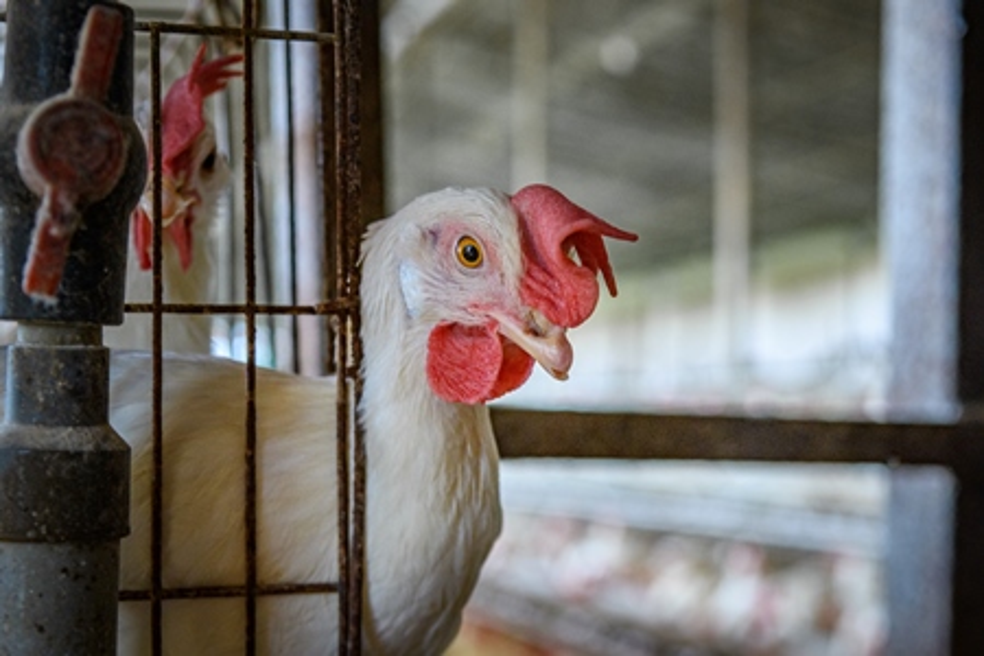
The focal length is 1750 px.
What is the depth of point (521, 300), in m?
0.601
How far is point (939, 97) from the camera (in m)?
0.944
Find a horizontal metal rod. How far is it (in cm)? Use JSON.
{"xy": [246, 309], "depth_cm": 58.0}
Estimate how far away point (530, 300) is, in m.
0.599
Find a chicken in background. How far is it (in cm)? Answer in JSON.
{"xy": [180, 213], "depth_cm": 84.7}
